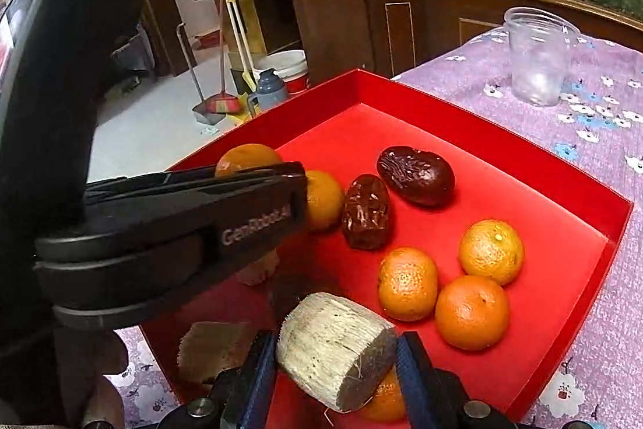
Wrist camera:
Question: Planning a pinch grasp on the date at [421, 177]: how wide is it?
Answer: 3.1 cm

